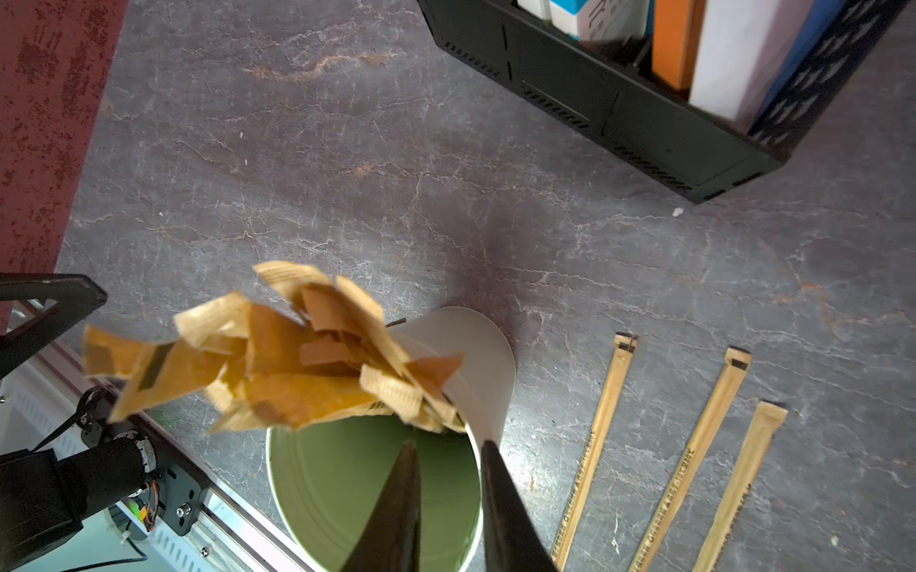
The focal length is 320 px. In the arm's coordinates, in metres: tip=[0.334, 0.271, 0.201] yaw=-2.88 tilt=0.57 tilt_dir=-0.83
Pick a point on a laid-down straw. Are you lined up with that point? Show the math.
Laid-down straw: at (625, 342)
Spot straight below the gripper: (516, 353)
Offset right in the picture: about 0.083 m
Offset up in the picture: about 0.013 m
Picture right, in the arm's axes = (cos(yaw), sin(yaw)) = (cos(-2.88), sin(-2.88)) = (-0.966, -0.259)
Picture up, in the arm's axes = (-sin(yaw), cos(yaw)) = (0.259, -0.966)
Move = offset right * picture right + offset up * picture up = 0.083 * (-0.966, -0.259) + 0.013 * (0.259, -0.966) = (-0.077, -0.034) m
Goal = tip + move = (0.334, 0.271) + (-0.077, -0.034) = (0.257, 0.237) m
Length of the move = sqrt((-0.077)^2 + (-0.034)^2) = 0.084 m
Lined up (within 0.02 m)? 0.084 >= 0.02, so no
